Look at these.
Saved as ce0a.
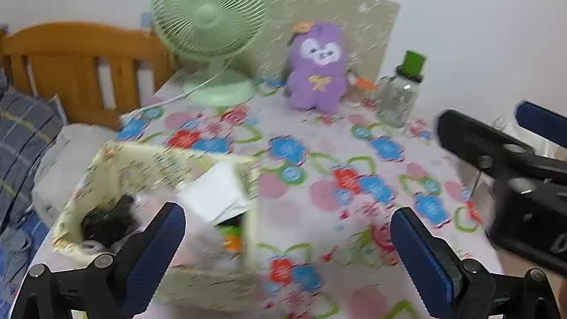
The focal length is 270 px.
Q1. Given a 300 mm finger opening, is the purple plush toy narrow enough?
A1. yep

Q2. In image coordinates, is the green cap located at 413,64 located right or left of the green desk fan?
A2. right

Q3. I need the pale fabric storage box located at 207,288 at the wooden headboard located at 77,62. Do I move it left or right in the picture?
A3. left

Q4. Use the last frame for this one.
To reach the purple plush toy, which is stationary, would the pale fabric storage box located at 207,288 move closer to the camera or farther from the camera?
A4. farther

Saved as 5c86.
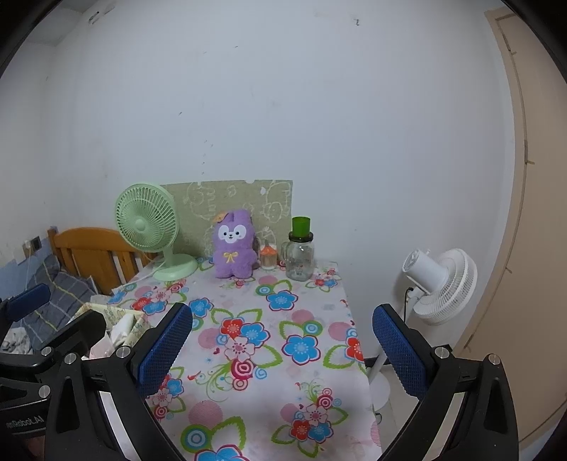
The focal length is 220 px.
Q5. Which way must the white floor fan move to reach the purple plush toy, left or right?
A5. left

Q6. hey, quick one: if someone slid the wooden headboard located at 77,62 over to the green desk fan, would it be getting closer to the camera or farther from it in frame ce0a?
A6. closer

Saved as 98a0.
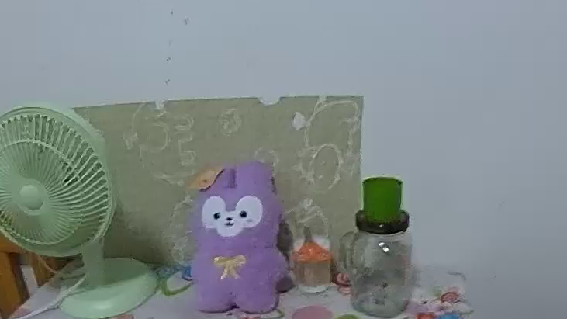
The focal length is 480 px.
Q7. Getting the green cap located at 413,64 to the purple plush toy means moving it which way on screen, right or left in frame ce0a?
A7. left

